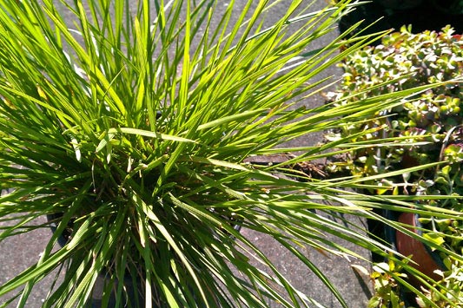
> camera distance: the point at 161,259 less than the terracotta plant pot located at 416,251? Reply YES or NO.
YES.
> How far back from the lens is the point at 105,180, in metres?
~0.848m.
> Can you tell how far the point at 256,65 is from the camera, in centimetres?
~82.1cm.
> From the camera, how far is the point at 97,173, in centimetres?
~85.4cm.
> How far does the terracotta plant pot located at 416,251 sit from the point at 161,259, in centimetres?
~34.7cm.
